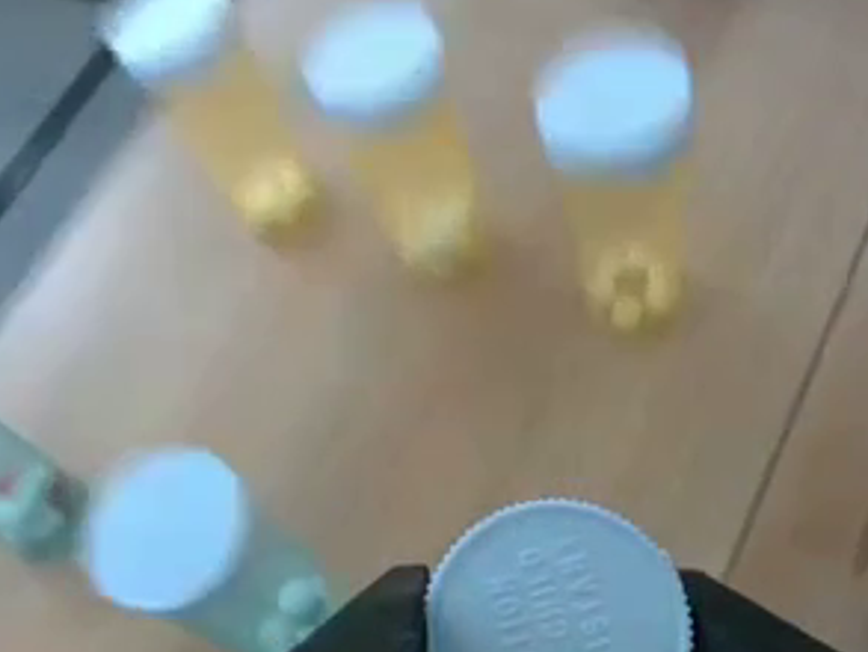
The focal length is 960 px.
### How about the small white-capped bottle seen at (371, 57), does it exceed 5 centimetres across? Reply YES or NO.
NO

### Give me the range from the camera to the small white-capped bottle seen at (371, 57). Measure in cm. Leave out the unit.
18

